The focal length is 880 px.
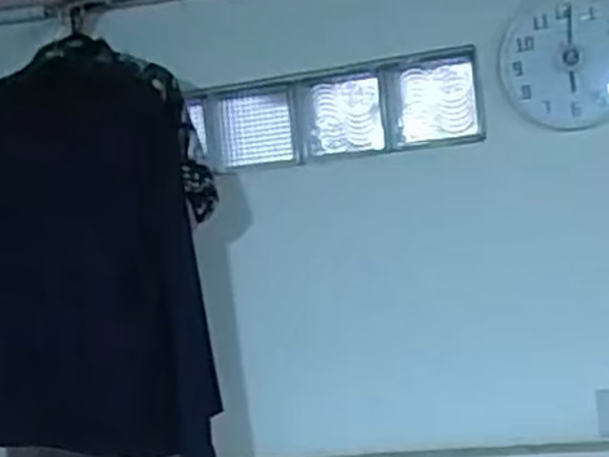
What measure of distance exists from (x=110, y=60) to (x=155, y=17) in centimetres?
23.5

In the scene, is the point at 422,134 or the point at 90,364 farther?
the point at 422,134

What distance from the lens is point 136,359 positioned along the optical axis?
5.119 feet

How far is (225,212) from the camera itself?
1.79m

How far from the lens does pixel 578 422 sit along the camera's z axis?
166.0 cm

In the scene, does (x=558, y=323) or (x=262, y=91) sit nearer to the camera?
(x=558, y=323)

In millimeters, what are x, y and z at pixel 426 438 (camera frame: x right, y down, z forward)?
(249, 428, 1780)

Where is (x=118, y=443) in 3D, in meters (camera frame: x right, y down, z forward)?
(-0.328, 0.378, 1.543)

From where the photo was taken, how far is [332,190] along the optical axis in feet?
5.91

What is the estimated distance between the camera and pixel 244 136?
183.2 cm

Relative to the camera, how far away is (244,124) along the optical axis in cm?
183.3

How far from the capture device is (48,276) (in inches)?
59.51

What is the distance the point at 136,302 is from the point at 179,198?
203mm

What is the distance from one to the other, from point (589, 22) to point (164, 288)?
905mm

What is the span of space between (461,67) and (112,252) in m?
0.76

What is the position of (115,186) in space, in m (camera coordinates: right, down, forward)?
(-0.333, -0.074, 1.548)

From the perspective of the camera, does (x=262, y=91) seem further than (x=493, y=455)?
Yes

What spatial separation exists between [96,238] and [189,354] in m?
0.26

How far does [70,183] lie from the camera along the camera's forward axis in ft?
5.03

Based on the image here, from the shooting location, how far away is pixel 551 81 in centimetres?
161.9

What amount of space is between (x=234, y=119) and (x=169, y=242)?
0.38 meters
